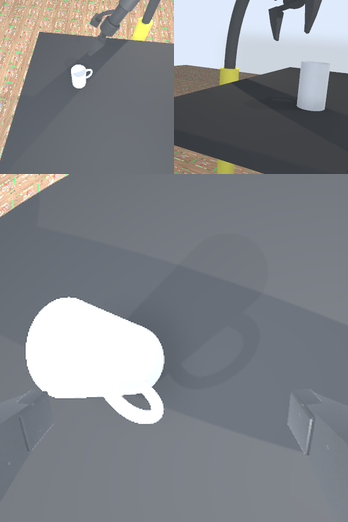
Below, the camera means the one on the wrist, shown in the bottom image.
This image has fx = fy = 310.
Q1. For the next grasp on the mug @ (76, 353), shift left or shift right?
A1. Horizontally, the mug @ (76, 353) is offset from the gripper to the left.

